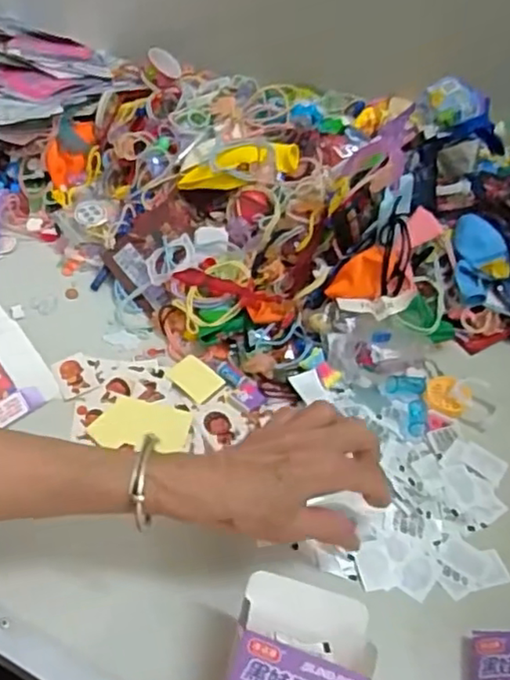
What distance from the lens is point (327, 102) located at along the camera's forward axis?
692mm

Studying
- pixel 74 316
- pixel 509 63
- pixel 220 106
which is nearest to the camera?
pixel 74 316

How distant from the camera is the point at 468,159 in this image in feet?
1.984

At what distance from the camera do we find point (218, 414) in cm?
47.5

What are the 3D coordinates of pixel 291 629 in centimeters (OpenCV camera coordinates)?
(1.8, 16.0, 32.8)

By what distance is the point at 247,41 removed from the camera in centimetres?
73.1

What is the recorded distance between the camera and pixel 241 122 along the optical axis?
0.577m

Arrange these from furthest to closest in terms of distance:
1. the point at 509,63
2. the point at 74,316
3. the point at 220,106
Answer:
the point at 509,63 > the point at 220,106 > the point at 74,316

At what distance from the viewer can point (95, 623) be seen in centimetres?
36.2

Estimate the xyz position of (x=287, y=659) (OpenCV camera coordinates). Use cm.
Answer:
(1.5, 16.7, 30.8)

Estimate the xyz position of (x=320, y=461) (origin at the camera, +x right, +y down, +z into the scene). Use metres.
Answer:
(0.032, 0.071, 0.355)

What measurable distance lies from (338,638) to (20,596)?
0.200 metres

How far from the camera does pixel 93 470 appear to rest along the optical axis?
1.042 feet

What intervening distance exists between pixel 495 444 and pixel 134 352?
28.7 centimetres

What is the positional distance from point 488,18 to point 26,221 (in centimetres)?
46.3

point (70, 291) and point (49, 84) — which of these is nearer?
point (70, 291)

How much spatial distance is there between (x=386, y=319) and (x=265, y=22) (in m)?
0.384

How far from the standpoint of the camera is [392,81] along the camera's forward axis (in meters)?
0.734

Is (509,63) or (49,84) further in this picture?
(509,63)

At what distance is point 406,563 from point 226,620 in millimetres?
130

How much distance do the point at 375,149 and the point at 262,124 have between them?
0.104 m

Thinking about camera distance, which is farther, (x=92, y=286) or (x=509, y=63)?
(x=509, y=63)

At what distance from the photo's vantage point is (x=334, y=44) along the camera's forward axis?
72.1 cm
